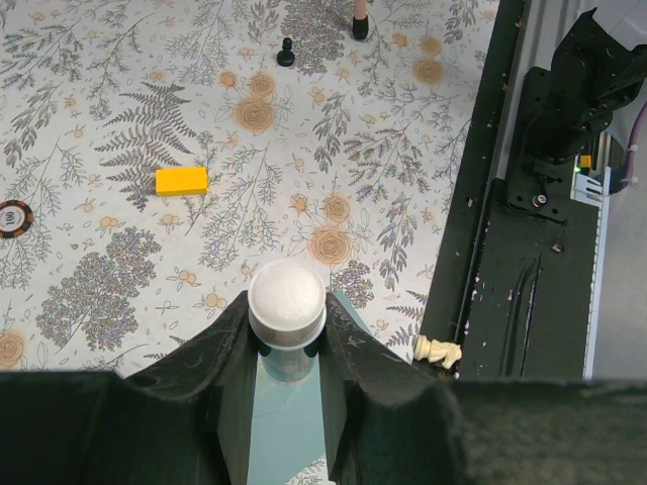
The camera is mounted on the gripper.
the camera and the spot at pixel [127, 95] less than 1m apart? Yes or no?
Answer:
yes
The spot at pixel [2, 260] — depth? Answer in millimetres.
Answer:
That's 386mm.
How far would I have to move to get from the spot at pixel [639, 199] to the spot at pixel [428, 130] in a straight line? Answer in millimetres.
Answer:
Roughly 250mm.
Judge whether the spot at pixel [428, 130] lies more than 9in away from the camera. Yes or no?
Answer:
yes
